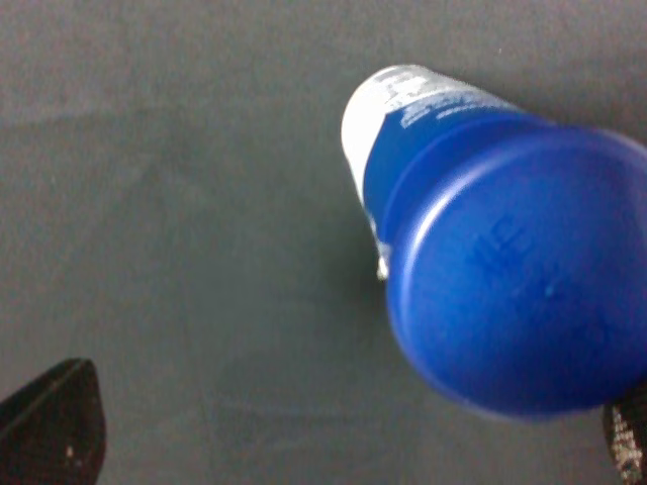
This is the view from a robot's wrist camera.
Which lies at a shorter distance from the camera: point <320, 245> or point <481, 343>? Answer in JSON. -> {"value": "point <481, 343>"}
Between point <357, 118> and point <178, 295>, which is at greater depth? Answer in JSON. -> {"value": "point <178, 295>"}
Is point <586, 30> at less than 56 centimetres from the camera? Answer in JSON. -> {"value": true}
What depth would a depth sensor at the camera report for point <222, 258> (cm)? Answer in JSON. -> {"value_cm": 28}
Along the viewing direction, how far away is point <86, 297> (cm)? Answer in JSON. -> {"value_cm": 28}
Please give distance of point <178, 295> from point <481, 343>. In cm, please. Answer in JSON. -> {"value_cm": 20}
